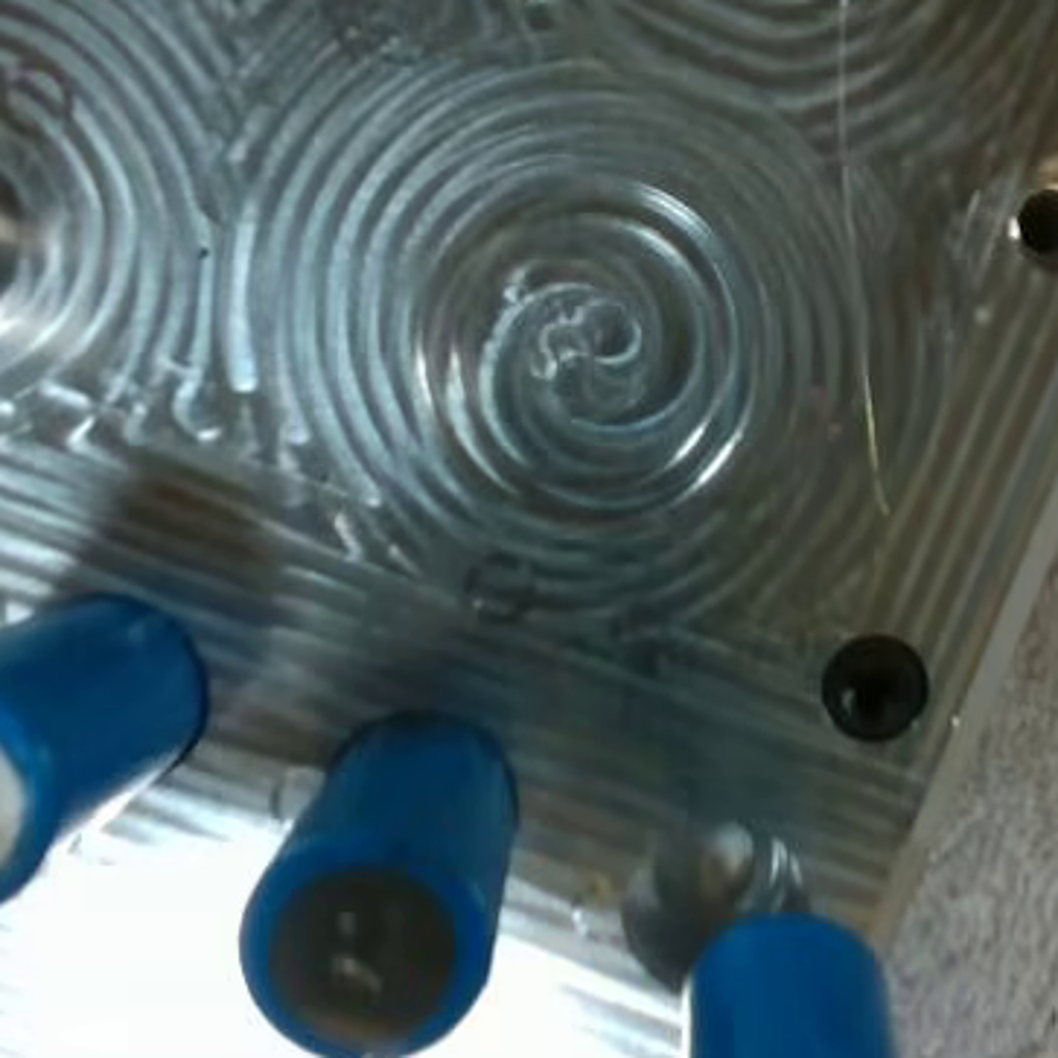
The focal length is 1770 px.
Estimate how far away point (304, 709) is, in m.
0.17
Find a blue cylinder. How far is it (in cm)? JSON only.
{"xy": [374, 910], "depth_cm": 12.9}
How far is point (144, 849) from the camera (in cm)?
17.1
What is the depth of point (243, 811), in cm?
17.1
